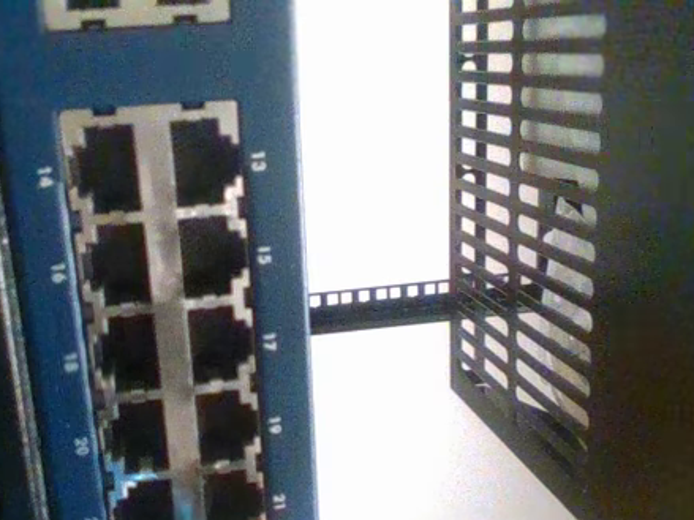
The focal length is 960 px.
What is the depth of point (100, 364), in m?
0.151
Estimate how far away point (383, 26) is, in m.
1.801
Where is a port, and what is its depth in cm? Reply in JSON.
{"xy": [218, 339], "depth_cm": 15.2}
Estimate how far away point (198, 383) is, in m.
0.154
